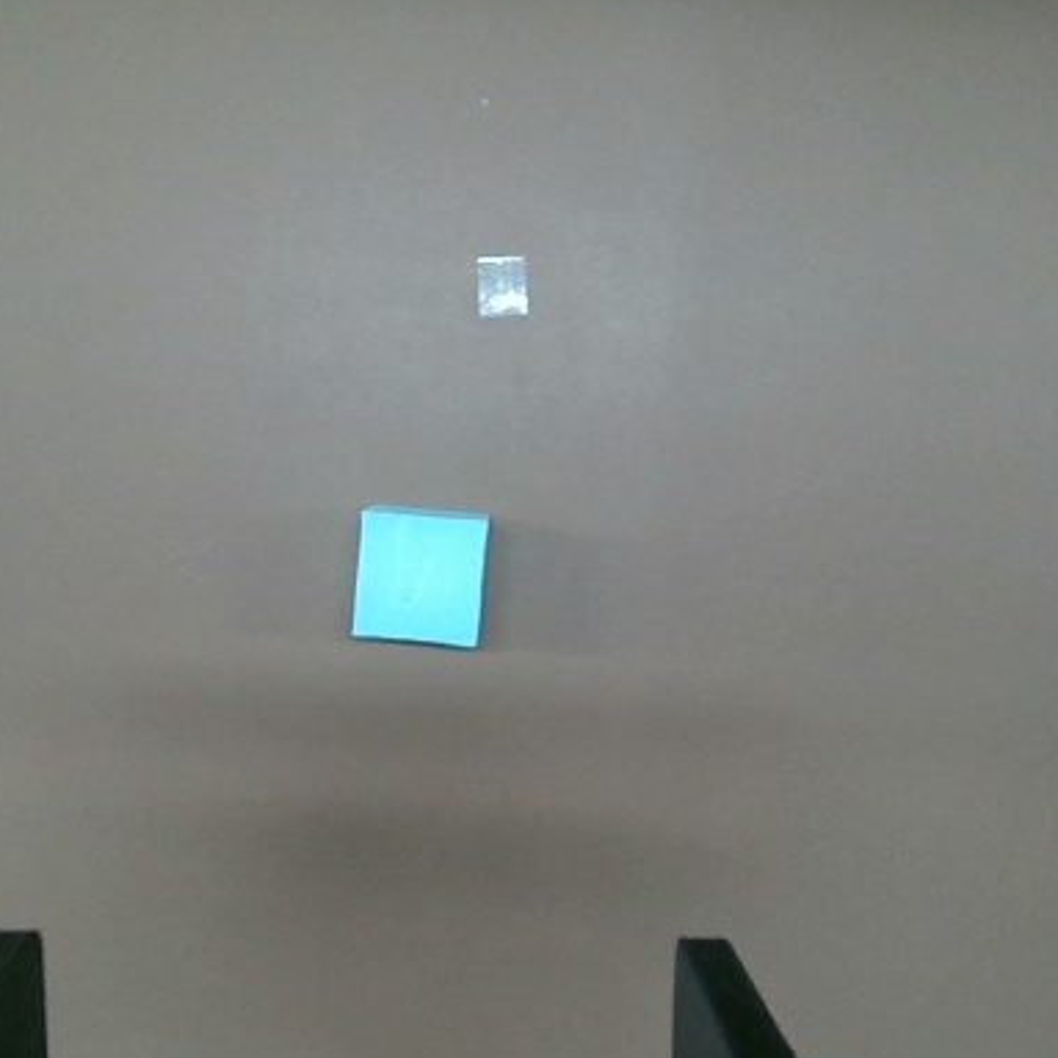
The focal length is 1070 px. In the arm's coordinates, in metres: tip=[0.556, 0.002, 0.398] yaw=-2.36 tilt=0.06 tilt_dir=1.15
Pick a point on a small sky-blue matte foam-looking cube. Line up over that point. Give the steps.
Small sky-blue matte foam-looking cube: pixel (418, 570)
Spot straight below the gripper: (454, 600)
Offset right in the picture ≈ -0.017 m
Offset up in the picture ≈ 0.015 m
Picture right, in the arm's axes = (cos(yaw), sin(yaw)) = (cos(-2.36), sin(-2.36)) = (-0.710, -0.704)
Picture up, in the arm's axes = (-sin(yaw), cos(yaw)) = (0.704, -0.710)
Move = offset right × picture right + offset up × picture up = -0.017 × (-0.710, -0.704) + 0.015 × (0.704, -0.710) = (0.023, 0.001) m
New position = tip + move = (0.556, 0.002) + (0.023, 0.001) = (0.579, 0.003) m
Distance to move = √(0.023² + 0.001²) = 0.023 m
Lined up to begin with (within 0.02 m)? 0.023 ≥ 0.02, so no
